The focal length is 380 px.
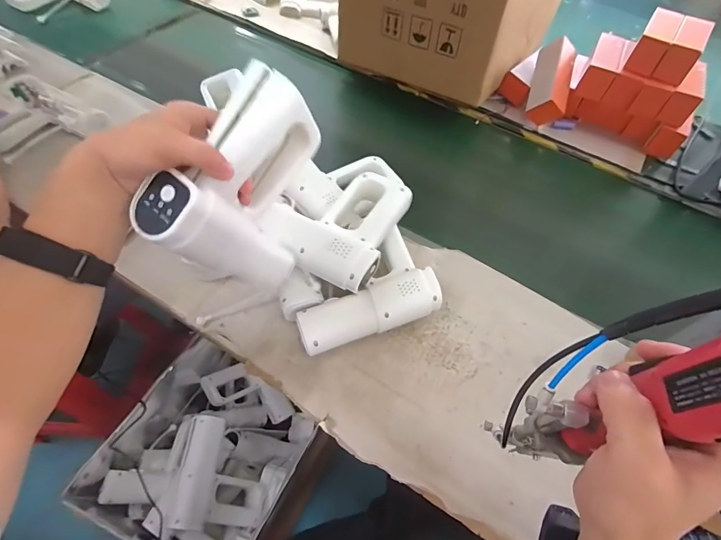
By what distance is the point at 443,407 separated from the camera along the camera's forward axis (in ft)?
1.637

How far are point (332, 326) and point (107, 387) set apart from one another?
2.819 feet

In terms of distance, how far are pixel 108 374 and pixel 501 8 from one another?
124.2cm

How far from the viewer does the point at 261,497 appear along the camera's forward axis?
0.804 metres

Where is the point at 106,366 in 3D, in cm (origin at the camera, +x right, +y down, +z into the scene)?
(-68.3, 26.3, 102.1)

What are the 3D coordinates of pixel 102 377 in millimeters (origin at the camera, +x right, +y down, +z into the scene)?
(-689, 290, 1012)

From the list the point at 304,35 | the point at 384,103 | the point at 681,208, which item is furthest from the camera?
the point at 304,35

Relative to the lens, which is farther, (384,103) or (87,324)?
(384,103)

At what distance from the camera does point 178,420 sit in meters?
0.958

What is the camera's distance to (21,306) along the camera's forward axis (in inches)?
11.88

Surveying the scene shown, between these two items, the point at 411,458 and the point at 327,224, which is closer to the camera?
the point at 411,458

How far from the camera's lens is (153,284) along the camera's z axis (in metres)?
0.597

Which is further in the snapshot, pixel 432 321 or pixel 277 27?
pixel 277 27

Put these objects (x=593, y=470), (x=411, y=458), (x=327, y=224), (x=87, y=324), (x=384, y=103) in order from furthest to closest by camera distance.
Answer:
(x=384, y=103) → (x=327, y=224) → (x=411, y=458) → (x=87, y=324) → (x=593, y=470)

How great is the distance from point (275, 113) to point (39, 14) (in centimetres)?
122.2

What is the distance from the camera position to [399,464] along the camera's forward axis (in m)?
0.461

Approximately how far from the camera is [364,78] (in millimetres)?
993

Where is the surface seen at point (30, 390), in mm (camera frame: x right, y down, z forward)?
(-265, 99, 306)

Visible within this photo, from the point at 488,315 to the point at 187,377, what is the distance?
0.770 m

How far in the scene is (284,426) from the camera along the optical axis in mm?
1035

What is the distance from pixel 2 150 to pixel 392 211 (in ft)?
2.496

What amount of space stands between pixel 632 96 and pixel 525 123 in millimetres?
209

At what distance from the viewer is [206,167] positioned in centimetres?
32.3
